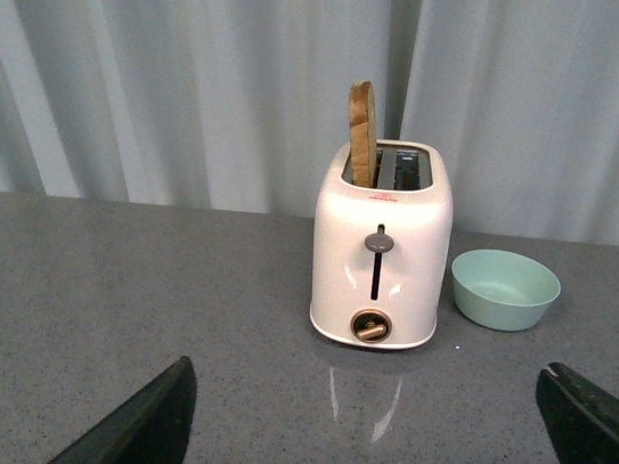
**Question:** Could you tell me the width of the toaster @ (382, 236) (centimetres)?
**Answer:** 12.0 centimeters.

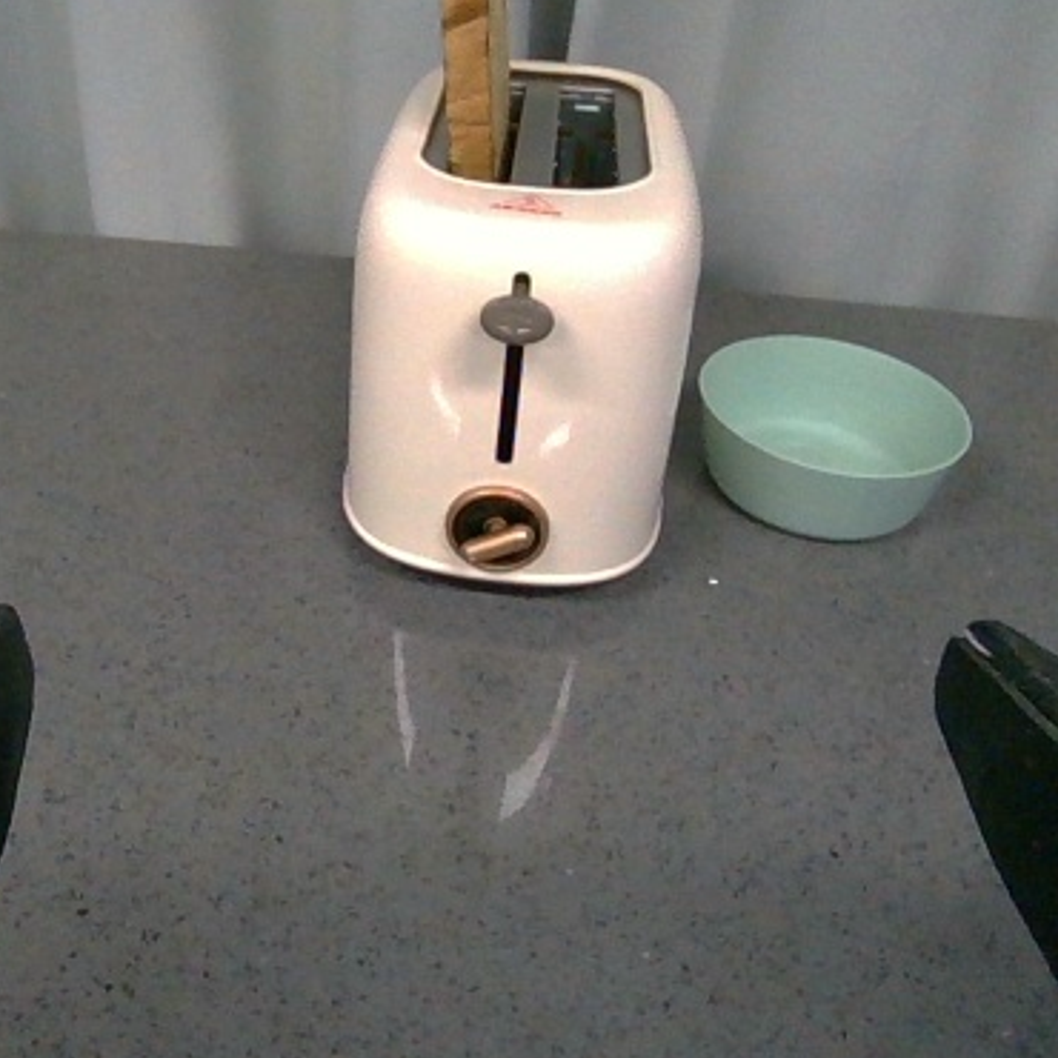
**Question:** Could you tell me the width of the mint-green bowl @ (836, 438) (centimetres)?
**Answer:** 11.3 centimeters.

